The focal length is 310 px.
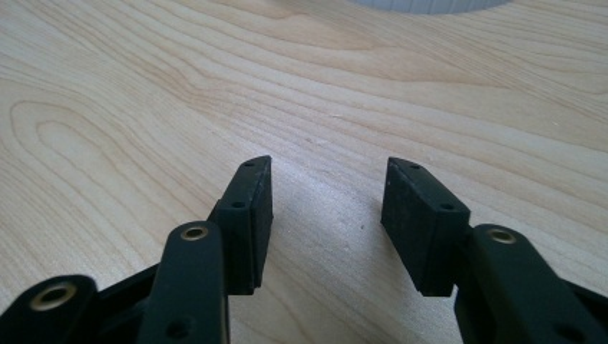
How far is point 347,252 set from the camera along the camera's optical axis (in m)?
0.104

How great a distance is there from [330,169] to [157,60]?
4.24 inches

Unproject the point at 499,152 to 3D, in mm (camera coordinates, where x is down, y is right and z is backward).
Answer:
(-7, 77, -121)

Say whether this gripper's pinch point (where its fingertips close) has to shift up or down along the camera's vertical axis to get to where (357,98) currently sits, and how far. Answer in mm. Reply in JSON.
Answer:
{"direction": "up", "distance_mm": 39}

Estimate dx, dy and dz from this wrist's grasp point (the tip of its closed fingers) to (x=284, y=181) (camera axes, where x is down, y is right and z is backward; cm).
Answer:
(-0.3, -1.6, -0.7)

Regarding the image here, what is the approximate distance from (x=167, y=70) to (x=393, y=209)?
5.04 inches

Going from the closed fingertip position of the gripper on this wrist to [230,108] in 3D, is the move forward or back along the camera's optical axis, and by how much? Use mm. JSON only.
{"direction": "forward", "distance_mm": 26}

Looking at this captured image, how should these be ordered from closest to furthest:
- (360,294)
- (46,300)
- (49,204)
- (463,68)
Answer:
1. (46,300)
2. (360,294)
3. (49,204)
4. (463,68)

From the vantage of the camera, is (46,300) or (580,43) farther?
(580,43)

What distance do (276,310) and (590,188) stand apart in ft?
0.391

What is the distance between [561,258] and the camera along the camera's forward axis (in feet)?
0.329

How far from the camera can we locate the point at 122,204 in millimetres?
117

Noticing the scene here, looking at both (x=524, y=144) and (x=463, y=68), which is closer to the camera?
(x=524, y=144)

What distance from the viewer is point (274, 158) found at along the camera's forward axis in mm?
124

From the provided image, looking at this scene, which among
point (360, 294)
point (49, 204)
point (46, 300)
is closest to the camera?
point (46, 300)

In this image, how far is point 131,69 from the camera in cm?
15.5

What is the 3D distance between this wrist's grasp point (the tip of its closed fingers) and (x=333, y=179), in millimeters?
7

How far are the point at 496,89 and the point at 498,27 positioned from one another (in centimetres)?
4.5

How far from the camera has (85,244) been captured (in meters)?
0.109

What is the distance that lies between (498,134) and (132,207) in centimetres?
14.6

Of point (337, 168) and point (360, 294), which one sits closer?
point (360, 294)

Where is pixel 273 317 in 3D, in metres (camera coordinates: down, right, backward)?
(0.045, -0.009, -0.095)

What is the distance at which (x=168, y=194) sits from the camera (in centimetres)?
11.8

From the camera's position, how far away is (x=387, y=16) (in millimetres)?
168

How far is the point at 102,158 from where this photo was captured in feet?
0.419

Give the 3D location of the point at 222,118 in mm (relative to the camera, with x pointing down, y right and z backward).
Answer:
(-23, -35, -136)

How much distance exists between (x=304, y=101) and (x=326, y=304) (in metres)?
0.084
